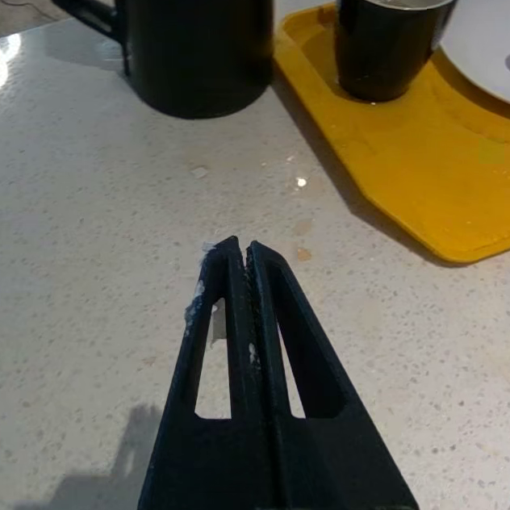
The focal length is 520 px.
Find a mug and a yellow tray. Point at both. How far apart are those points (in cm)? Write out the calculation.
Mug: at (393, 14), depth ≈ 37.8 cm
Yellow tray: at (487, 173), depth ≈ 41.9 cm
Gap across the image ≈ 14.1 cm
Depth gap = 41.9 − 37.8 = 4.1 cm
Distance = √(gap across the image² + depth gap²) = √(14.1² + 4.1²) = 14.7 cm
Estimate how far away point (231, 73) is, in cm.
42.2
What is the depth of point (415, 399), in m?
0.331
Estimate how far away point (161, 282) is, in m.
0.381
